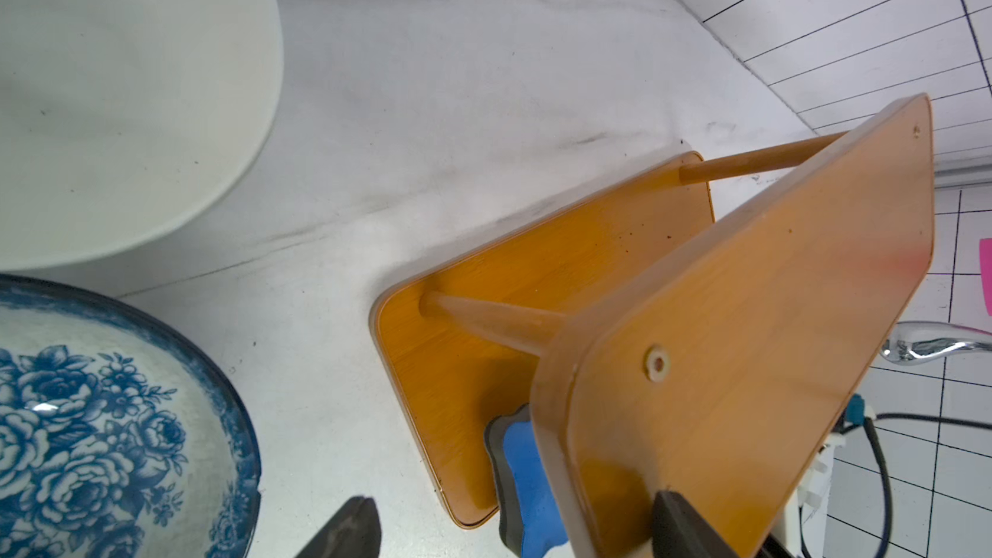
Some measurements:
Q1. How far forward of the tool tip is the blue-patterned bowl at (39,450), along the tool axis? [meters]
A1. 0.031 meters

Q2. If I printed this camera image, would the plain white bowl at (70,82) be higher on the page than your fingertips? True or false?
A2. true

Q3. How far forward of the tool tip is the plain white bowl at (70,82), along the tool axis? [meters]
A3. 0.088 meters

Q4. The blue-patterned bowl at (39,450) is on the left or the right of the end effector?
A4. left

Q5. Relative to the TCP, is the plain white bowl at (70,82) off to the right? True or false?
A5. false

